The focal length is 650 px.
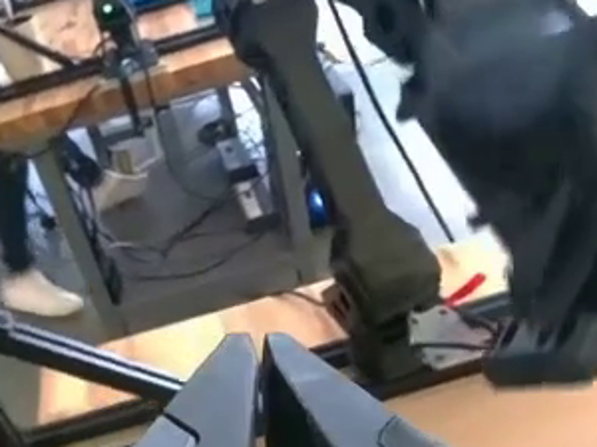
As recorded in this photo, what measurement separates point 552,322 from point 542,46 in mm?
122

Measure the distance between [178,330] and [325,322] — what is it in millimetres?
172

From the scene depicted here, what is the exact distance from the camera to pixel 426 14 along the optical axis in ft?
1.08

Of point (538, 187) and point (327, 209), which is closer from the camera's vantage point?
point (538, 187)

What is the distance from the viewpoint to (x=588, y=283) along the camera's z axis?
12.45 inches

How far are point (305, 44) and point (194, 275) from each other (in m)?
1.41

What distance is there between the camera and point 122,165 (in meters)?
2.57

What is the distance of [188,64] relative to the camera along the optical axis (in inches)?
58.25

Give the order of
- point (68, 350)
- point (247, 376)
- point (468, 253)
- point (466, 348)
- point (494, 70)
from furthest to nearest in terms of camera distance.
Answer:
point (468, 253)
point (466, 348)
point (68, 350)
point (494, 70)
point (247, 376)

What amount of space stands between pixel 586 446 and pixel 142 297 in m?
1.46

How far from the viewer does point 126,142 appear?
2766mm

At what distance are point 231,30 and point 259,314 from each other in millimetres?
328

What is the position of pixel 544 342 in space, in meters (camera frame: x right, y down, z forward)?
(0.111, 0.055, 0.313)

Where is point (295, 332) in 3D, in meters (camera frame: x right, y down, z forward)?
(-0.005, 0.119, 0.705)

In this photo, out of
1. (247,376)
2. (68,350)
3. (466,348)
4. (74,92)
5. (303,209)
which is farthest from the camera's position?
(303,209)

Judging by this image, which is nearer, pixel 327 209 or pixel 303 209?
pixel 327 209

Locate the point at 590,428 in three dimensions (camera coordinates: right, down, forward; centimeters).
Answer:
(23.8, 17.0, 56.2)

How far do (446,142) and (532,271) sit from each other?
7.7 centimetres

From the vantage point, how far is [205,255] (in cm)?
196.7

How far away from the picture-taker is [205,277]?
1.87 m

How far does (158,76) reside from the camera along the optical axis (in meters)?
1.47

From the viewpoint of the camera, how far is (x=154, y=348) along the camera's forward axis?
0.72 meters

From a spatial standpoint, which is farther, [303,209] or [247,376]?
[303,209]
